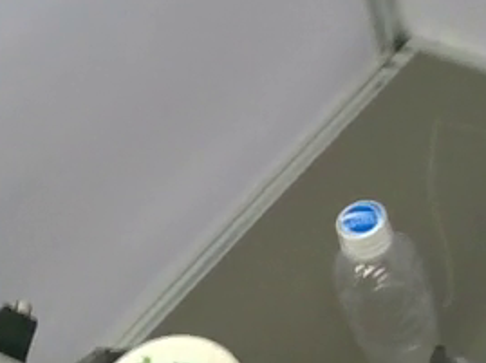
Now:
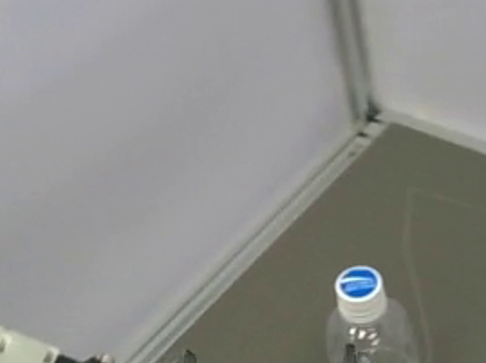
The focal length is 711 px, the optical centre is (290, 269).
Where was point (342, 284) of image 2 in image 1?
[344, 221]
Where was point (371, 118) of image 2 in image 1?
[399, 46]
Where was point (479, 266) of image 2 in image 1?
out of view
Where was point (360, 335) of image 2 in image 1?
[366, 271]
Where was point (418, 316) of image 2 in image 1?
[441, 251]
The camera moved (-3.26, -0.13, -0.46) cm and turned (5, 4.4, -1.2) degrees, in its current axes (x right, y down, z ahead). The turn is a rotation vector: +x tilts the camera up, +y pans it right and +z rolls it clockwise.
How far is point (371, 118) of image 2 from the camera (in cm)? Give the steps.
Same point in image 1: (399, 46)
Lens distortion: small
Without the rotation = (399, 46) rotated by (-5, -4.4, 1.2) degrees = (346, 116)
Parallax in x = 346 − 371 = -25 px
Pixels from centre = 346 − 290 = 56 px
Depth = (focal length × move right − pixels from centre × move ahead) / parallax = (711 × (-3.26) − 56 × (-0.46)) / (-25) = (-2317.86 − (-25.76)) / (-25) = -2292.1 / (-25) = 91.7 cm
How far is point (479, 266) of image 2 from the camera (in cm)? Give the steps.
Same point in image 1: out of view, so can't triangulate
Depth ≈ 71.1 cm
